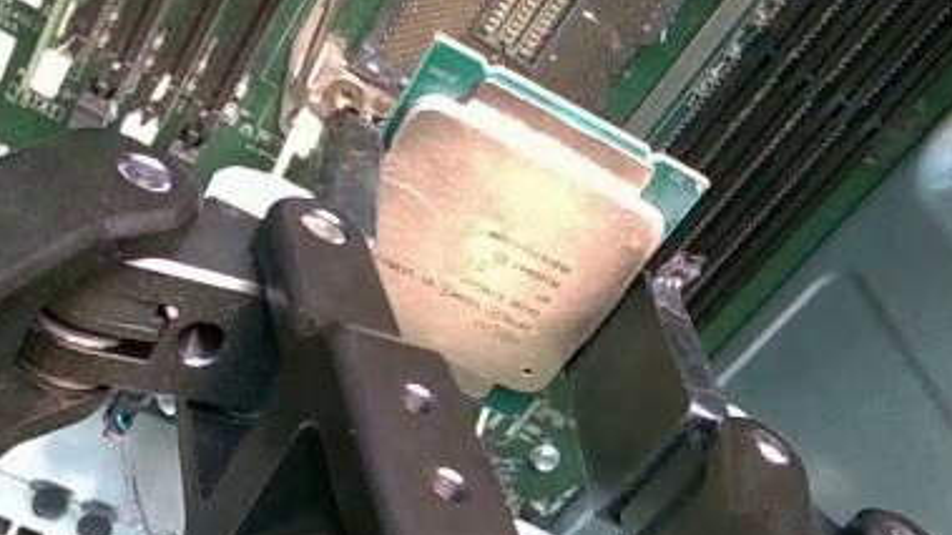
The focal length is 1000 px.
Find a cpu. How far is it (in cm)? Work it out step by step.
Location: (531, 199)
Endpoints: (379, 165), (620, 295)
Span in the image = √((620 - 379)² + (295 - 165)²) = 274 px
Real span ≈ 4.0 cm
Depth = focal length × real span / span in the image = 1000 × 4.0 / 274 = 14.6 cm
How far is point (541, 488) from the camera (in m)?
0.279
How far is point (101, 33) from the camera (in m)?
0.204
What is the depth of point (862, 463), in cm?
19.5
